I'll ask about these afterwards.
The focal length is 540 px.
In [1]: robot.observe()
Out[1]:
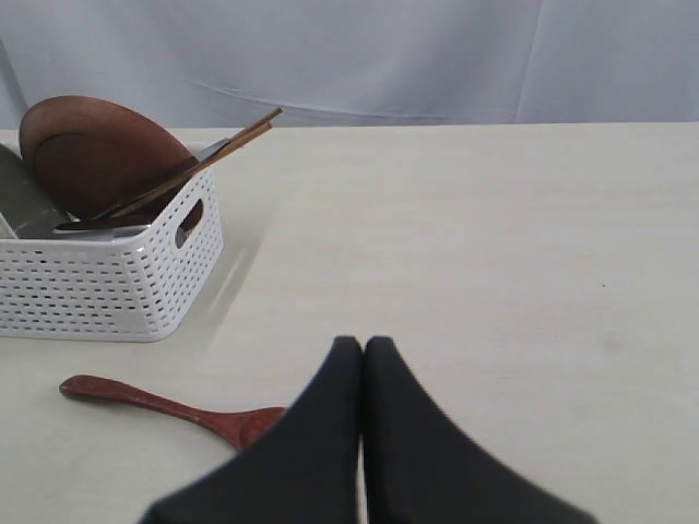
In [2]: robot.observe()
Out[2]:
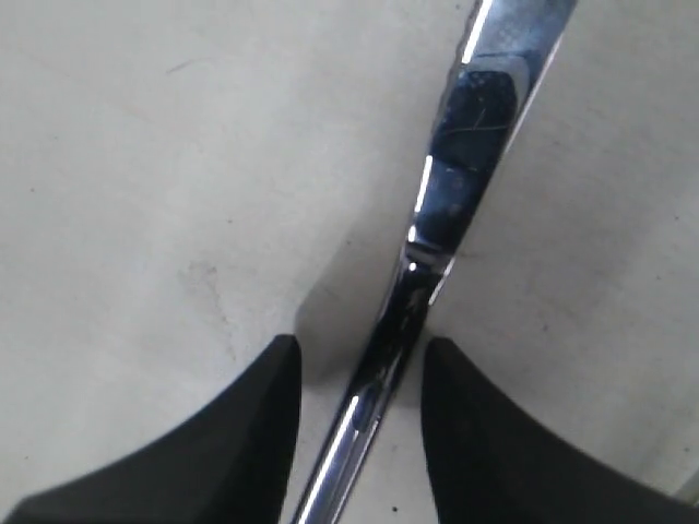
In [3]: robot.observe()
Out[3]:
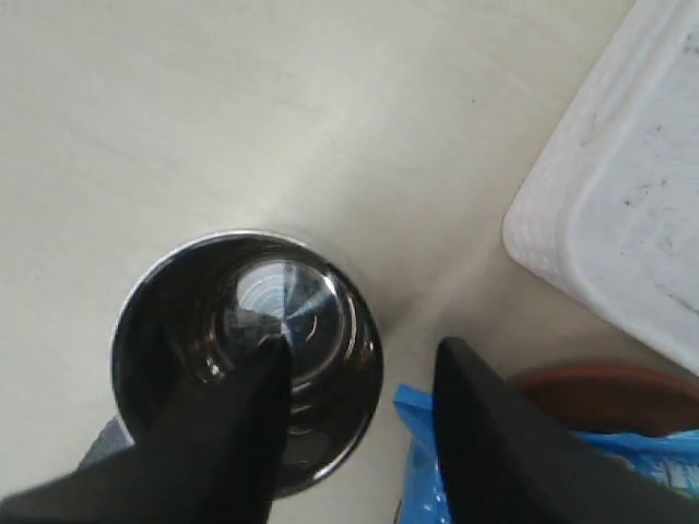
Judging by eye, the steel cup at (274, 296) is 7.6 inches from the camera.
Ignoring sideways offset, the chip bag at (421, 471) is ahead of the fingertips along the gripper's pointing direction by 1.7 inches.
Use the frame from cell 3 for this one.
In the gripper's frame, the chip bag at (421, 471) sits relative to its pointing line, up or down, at 2.5 inches down.
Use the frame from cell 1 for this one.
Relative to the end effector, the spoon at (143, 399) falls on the left.
